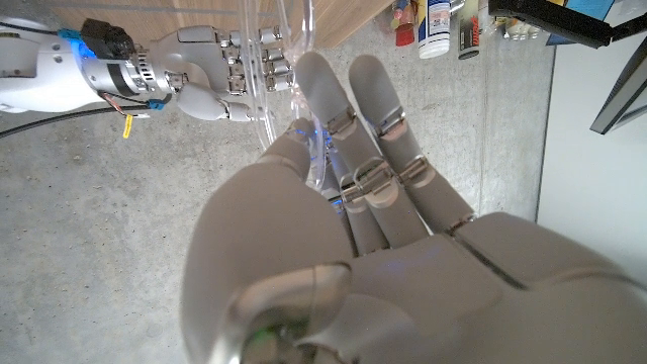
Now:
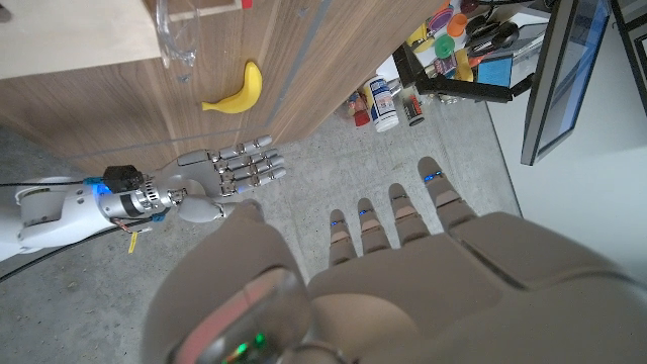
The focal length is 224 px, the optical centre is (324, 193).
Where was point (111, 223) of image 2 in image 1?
[100, 98]
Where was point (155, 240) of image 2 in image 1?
[159, 130]
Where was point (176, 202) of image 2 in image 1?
[175, 89]
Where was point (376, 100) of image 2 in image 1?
[429, 13]
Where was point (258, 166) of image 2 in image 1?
[275, 65]
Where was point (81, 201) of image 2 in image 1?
[59, 60]
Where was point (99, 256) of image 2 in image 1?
[102, 134]
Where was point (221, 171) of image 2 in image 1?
[231, 61]
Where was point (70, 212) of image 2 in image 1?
[47, 71]
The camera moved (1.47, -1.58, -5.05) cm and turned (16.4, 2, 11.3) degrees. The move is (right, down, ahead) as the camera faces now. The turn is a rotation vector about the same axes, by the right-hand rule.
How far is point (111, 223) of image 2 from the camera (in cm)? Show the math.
In image 1: (100, 98)
Lens distortion: small, but non-square pixels can throw off triangulation
Depth by eye ≈ 34.9 cm
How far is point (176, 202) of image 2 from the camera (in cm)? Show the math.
In image 1: (175, 89)
Lens distortion: small, but non-square pixels can throw off triangulation
Depth by eye ≈ 36.5 cm
